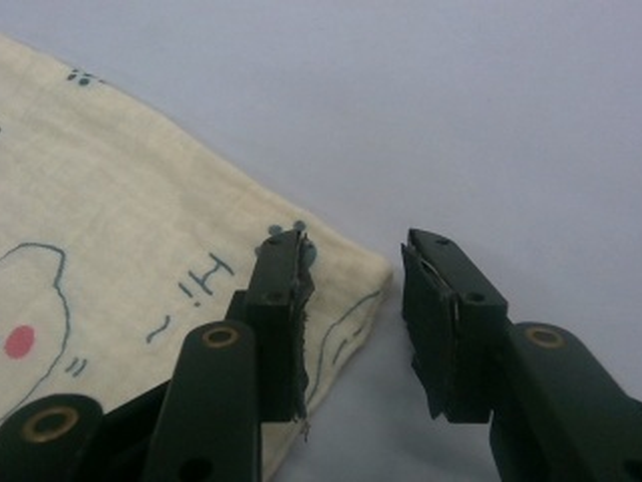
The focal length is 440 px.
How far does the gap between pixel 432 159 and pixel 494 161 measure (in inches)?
0.73

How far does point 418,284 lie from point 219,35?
5.06 inches

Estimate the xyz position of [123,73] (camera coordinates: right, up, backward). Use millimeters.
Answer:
(-72, 61, -157)

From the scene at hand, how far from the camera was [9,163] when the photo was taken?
0.132 meters

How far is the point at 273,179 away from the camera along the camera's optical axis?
124 millimetres

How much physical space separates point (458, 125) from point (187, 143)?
84 millimetres

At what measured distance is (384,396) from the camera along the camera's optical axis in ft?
0.349

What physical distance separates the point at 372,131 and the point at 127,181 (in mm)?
76

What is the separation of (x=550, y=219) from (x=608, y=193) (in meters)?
0.020

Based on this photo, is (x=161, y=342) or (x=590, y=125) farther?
(x=590, y=125)

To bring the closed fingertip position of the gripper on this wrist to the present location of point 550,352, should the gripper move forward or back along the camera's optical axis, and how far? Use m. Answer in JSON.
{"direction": "back", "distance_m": 0.046}

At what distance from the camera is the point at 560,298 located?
0.112 meters

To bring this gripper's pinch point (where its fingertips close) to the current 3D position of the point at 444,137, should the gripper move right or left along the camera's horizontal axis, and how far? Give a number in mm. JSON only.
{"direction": "right", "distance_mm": 31}

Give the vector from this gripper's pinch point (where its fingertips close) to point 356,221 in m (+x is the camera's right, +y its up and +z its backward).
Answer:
(0.002, 0.012, -0.009)

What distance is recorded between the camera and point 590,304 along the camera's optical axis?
11.1 cm

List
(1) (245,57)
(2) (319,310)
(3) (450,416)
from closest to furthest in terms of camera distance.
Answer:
1. (3) (450,416)
2. (2) (319,310)
3. (1) (245,57)

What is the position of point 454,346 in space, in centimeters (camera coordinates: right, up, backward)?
(2.2, -1.8, -7.3)

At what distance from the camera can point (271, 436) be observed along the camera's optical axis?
0.087 m

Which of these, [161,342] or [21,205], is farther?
[21,205]

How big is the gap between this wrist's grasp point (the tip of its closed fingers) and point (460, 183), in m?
0.044

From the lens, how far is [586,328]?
0.356ft

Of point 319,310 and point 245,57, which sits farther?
point 245,57

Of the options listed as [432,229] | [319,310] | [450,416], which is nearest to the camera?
[450,416]

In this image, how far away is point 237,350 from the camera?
0.218 feet

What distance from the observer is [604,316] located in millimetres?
110

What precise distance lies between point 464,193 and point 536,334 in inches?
2.53

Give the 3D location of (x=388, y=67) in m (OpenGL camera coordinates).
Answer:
(0.023, 0.061, -0.152)
